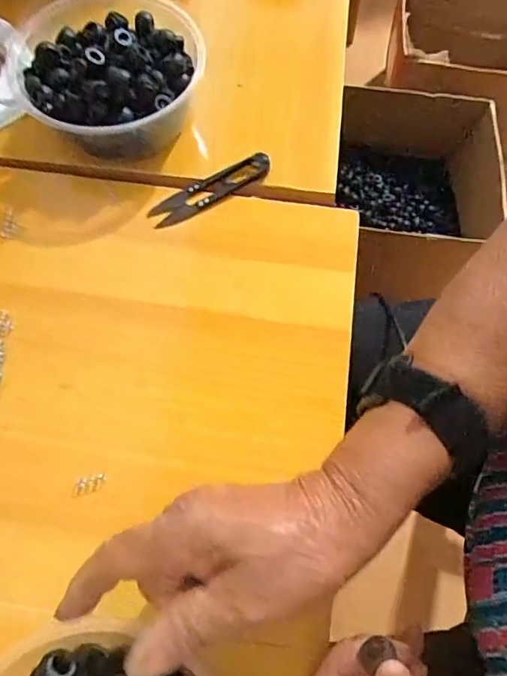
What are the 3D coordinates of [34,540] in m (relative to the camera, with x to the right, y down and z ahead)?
(-0.130, 0.120, 0.317)

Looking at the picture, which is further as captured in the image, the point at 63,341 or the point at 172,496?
the point at 63,341

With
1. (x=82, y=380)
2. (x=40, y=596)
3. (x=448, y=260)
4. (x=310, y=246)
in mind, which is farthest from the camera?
(x=448, y=260)

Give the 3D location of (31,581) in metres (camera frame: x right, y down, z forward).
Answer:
(-0.127, 0.140, 0.308)

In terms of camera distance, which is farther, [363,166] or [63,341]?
[363,166]

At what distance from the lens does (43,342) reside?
362 millimetres

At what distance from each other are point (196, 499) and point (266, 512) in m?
0.03

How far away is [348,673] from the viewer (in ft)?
0.88

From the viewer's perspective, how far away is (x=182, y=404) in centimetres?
35.0

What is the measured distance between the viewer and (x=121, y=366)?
0.36 meters

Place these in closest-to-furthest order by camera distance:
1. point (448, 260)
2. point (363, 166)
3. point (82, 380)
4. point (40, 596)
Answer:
point (40, 596)
point (82, 380)
point (448, 260)
point (363, 166)

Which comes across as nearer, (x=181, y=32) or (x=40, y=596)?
(x=40, y=596)

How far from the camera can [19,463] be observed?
1.094 ft

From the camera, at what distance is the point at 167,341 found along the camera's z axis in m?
0.36

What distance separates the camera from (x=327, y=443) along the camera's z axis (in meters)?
0.34

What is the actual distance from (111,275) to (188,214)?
0.247 feet

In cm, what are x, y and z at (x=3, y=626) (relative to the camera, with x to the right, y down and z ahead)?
(-13.9, 16.0, 29.8)

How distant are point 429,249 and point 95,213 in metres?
0.46

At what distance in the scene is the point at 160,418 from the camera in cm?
34.6

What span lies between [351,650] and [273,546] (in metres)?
0.09

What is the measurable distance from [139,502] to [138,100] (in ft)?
0.91

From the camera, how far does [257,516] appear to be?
23.7 cm

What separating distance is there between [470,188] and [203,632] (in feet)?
2.90
